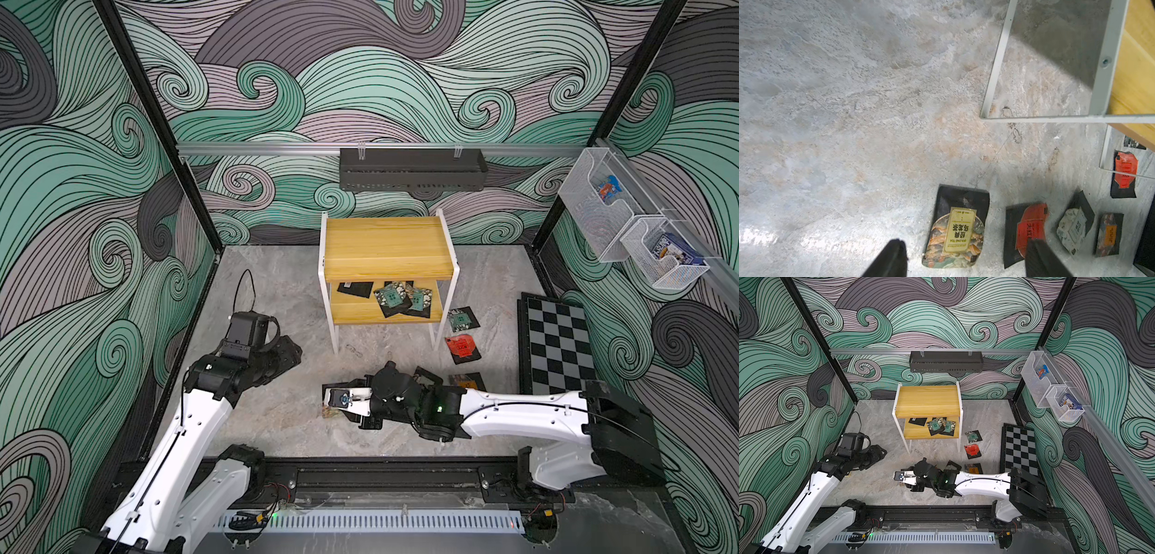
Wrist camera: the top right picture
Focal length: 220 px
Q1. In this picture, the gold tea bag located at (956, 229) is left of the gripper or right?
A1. Left.

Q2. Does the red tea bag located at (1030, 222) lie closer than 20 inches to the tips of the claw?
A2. Yes.

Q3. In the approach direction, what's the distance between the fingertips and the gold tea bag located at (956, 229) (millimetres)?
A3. ~128 millimetres.

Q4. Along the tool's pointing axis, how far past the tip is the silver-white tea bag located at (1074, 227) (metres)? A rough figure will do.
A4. ~0.20 metres.

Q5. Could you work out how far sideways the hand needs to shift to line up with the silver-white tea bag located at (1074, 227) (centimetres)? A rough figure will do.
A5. 18 centimetres right.

